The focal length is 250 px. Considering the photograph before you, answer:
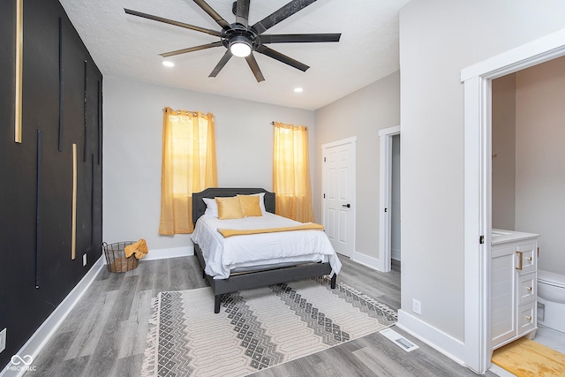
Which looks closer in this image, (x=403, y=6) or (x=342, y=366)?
(x=342, y=366)

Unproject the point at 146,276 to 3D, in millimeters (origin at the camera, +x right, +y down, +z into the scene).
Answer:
(-1856, 1201, 3430)

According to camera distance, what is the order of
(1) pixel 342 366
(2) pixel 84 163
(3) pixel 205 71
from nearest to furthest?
(1) pixel 342 366 < (2) pixel 84 163 < (3) pixel 205 71

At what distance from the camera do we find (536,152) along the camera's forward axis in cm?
277

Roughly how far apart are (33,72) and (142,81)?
2.48 m

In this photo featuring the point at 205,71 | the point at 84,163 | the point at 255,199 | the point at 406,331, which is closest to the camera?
the point at 406,331

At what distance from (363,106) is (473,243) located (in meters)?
2.95

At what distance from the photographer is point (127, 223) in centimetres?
405

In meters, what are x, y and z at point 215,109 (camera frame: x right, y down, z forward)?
(-1.23, -1.46, 4.63)

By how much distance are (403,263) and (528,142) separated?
2145 millimetres

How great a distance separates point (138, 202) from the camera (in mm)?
4125

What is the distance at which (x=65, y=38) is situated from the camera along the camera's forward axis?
2453 millimetres

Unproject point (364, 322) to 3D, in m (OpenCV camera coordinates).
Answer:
(0.74, 1.22, 2.30)

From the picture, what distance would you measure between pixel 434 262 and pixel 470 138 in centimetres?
96

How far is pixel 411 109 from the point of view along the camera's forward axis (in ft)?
7.09

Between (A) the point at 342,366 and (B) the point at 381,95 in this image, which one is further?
(B) the point at 381,95

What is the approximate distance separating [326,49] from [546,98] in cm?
242

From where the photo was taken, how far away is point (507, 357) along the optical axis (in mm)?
1845

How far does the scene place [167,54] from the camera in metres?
2.41

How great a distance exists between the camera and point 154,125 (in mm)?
4227

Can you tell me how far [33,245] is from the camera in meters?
1.81

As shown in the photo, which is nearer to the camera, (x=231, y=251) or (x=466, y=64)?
(x=466, y=64)

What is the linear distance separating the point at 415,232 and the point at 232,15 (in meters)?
2.66
